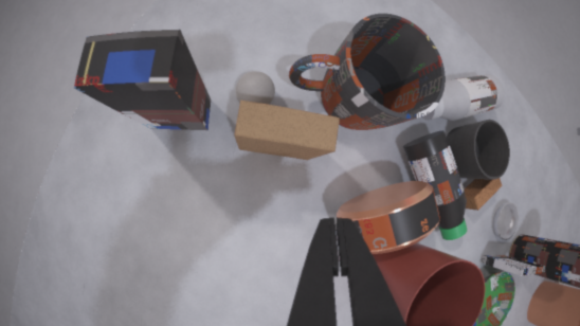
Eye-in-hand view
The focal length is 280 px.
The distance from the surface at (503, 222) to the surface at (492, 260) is 6 centimeters.
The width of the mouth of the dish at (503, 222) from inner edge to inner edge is 5 centimeters.
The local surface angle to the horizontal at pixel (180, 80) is 90 deg.
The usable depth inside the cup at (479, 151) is 5 centimeters.
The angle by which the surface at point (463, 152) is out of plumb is 1 deg.
